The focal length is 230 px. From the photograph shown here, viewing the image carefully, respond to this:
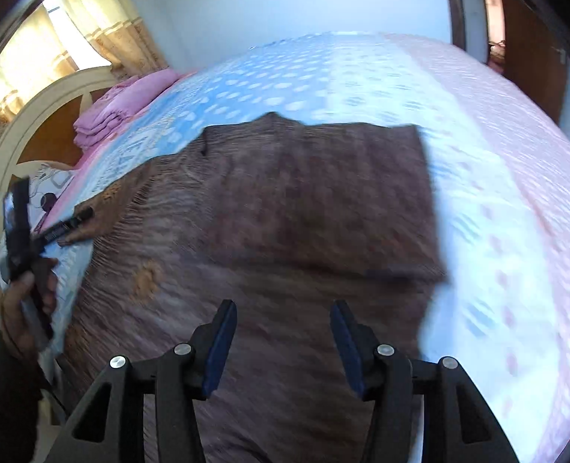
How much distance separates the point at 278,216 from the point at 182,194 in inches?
5.62

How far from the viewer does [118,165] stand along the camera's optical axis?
458 millimetres

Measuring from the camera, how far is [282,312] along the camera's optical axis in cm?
15.6

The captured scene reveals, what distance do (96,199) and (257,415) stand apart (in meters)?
0.511

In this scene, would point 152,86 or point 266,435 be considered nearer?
point 266,435

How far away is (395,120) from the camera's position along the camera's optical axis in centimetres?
26.1

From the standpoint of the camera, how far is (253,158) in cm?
25.8

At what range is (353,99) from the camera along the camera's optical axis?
0.313 meters

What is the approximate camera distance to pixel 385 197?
184 millimetres

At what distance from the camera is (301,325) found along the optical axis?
0.483 feet

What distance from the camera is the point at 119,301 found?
0.677ft

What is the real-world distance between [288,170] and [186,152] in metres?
0.213

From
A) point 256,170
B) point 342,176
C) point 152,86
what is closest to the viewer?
point 342,176

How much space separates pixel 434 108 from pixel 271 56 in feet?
2.174

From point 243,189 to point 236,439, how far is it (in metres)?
0.226

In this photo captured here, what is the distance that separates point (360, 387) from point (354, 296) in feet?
0.301

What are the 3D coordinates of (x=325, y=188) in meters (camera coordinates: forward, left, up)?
(0.206, -0.037, 0.040)

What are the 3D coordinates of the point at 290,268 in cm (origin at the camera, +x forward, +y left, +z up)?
(17.3, -0.4, -2.8)

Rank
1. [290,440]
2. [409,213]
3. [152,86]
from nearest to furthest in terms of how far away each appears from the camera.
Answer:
[290,440]
[409,213]
[152,86]

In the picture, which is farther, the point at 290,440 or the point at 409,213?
the point at 409,213

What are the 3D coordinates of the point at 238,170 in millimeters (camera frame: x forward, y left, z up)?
(252, 53, 70)

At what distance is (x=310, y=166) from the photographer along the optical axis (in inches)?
8.94
